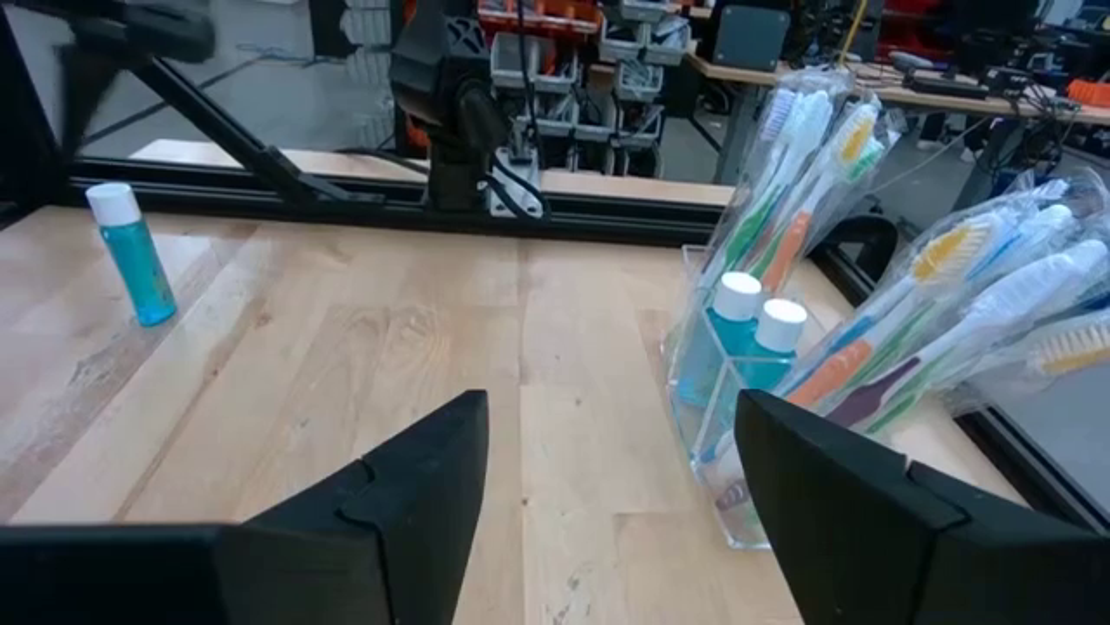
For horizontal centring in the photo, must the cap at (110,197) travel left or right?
right
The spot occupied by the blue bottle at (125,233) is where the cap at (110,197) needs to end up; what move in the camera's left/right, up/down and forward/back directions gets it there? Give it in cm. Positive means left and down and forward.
(-0.1, +2.0, +1.1)
